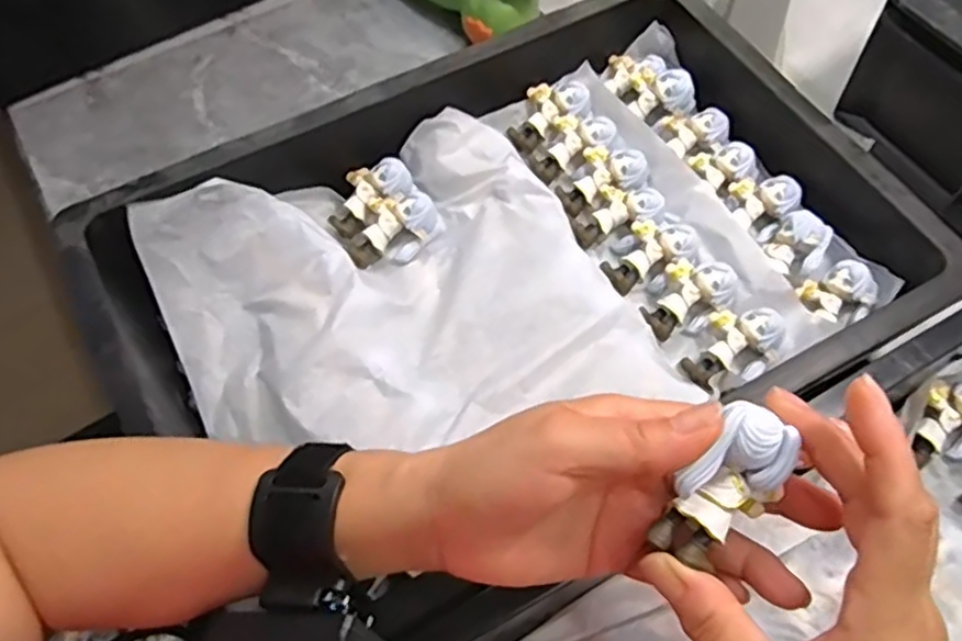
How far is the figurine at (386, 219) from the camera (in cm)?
49.0
